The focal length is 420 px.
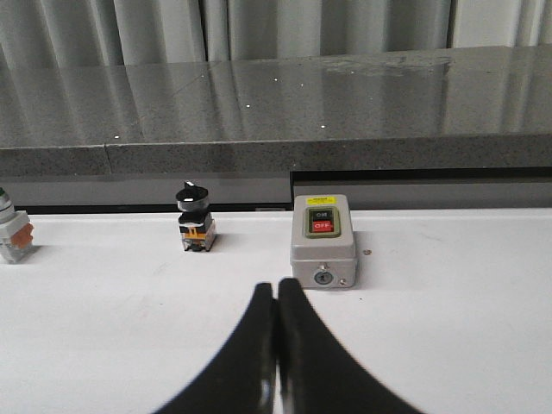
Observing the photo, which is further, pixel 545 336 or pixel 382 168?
pixel 382 168

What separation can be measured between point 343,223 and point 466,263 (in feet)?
0.426

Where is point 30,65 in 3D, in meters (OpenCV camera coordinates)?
(-0.671, -0.365, 1.185)

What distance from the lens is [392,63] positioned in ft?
2.908

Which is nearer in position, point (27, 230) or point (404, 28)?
point (27, 230)

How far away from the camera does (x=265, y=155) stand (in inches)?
19.67

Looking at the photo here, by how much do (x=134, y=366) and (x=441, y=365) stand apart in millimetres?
231

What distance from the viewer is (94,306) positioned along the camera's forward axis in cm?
39.6

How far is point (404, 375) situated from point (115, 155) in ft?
1.309

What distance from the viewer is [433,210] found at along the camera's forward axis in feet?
1.693

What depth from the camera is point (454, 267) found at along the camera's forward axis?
16.28 inches

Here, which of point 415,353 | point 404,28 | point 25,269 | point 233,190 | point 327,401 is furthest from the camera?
point 404,28

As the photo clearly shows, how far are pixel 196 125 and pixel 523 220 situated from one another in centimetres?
41.5

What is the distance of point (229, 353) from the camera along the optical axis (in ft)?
0.254

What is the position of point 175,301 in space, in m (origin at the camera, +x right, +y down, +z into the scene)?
(-0.091, 0.097, 0.396)

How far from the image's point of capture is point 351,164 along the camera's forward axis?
19.38 inches

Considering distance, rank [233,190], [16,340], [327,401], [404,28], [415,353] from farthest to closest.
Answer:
[404,28] > [233,190] > [16,340] > [415,353] > [327,401]

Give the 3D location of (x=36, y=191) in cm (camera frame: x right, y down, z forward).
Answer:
(-31.2, -0.8, 56.4)

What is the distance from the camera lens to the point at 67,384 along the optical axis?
0.319 m

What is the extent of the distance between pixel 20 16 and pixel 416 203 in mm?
1142

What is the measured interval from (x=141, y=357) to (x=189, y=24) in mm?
900

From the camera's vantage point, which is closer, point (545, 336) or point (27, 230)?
point (545, 336)

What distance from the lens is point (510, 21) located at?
38.71 inches
